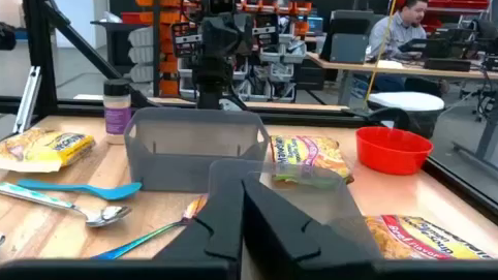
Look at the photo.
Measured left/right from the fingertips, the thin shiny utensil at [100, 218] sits 13.3 cm to the left.
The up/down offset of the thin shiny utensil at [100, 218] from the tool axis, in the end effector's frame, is 16.9 cm down.
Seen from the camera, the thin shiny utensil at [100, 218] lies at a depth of 38.1 cm.
